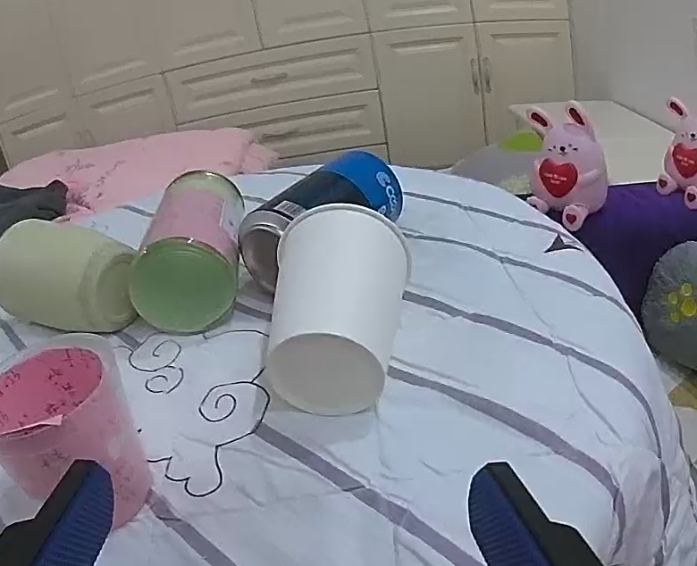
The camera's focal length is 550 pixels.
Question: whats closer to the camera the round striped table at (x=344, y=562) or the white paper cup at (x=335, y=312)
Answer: round striped table

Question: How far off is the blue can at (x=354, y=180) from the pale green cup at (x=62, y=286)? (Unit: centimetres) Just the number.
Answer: 20.1

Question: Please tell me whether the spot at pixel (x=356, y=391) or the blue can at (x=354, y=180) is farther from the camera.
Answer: blue can at (x=354, y=180)

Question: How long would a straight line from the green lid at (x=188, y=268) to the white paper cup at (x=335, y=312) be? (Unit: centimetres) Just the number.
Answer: 12.1

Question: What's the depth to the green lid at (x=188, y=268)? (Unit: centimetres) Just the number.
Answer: 31.0

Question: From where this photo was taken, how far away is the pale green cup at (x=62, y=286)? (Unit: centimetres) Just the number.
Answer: 31.7

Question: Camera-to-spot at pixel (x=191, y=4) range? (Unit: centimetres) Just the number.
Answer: 179.6

